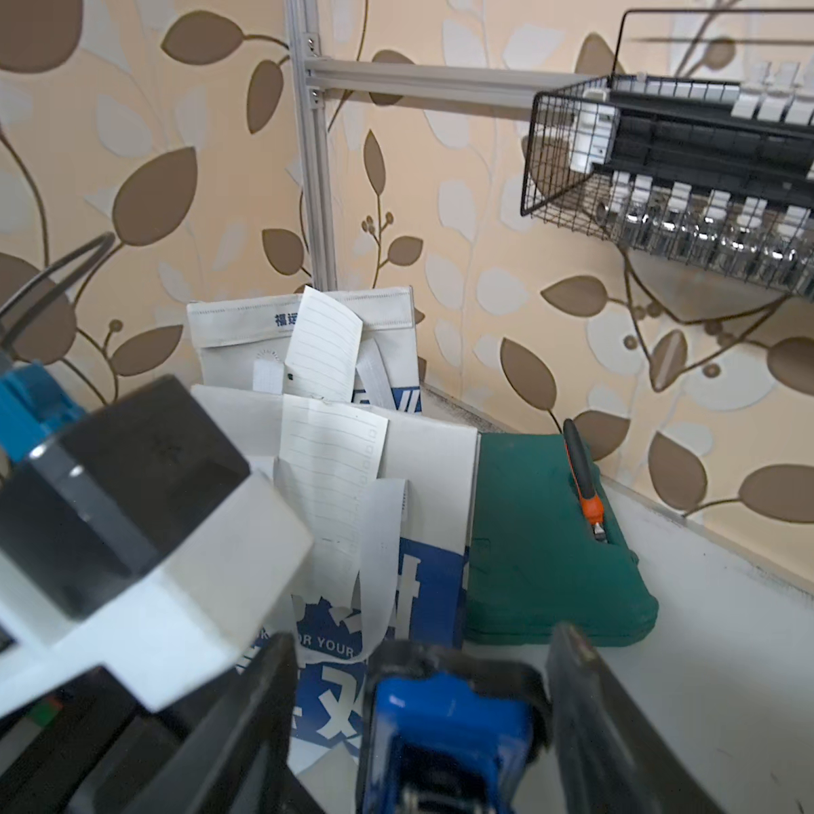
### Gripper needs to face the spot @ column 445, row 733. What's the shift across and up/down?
0.3 inches to the right, 0.7 inches down

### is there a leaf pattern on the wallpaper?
yes, the wallpaper is covered in leaves on branches.

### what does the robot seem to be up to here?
it looks like the gripper is holding or reaching for something blue near the paper bags, though the exact task isn't clear.

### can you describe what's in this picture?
a gripper with a blue object between its dark fingers is over a white surface, with white and blue paper bags, strips of paper, a green case with an orange and black tool on it, and a black wire basket on the wall behind.

